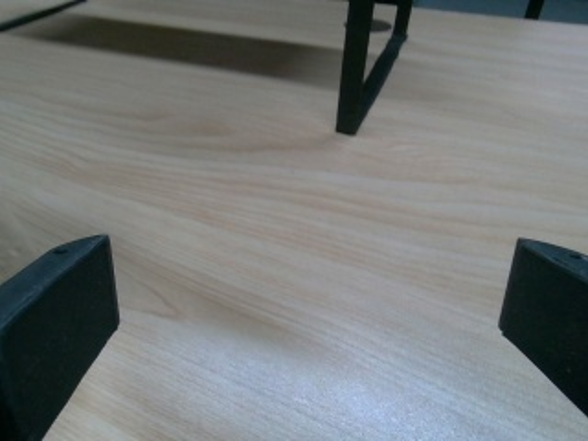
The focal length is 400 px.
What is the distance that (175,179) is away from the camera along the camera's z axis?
196 millimetres

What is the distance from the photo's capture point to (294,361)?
0.434ft

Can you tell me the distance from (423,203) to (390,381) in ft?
0.297

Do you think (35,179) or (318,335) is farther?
(35,179)

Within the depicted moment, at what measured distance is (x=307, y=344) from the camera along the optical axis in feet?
0.448

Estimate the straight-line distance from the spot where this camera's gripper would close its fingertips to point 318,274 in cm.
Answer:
4.9

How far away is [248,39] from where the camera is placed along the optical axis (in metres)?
0.336

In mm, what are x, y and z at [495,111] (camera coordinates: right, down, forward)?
(128, -70, 261)

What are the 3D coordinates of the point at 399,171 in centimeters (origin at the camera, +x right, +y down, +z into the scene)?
(5.4, -2.5, 20.8)

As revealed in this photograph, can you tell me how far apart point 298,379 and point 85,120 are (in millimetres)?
197

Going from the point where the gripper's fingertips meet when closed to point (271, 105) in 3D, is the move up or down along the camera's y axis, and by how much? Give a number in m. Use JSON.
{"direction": "up", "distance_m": 0.079}

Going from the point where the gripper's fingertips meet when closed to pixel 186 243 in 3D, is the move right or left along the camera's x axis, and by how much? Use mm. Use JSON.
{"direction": "left", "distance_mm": 48}

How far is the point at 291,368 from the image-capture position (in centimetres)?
13.0

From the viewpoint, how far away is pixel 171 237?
0.168 metres

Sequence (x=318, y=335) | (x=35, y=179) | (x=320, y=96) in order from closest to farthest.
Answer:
(x=318, y=335), (x=35, y=179), (x=320, y=96)

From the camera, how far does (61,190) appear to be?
7.34 inches

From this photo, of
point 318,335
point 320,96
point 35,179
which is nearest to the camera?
point 318,335

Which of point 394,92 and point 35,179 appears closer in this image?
point 35,179

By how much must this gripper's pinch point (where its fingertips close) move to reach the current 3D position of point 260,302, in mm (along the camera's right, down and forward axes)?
(-15, 24, 35)

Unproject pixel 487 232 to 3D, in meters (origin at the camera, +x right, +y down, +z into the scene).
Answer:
(0.084, 0.005, 0.179)

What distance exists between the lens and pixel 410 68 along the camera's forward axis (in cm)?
30.7

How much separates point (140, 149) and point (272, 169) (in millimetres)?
74

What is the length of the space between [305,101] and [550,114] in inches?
6.05

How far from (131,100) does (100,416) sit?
199 mm

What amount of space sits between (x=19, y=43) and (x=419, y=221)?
35.2 cm

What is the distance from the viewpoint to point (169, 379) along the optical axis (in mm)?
125

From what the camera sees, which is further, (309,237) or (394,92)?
(394,92)
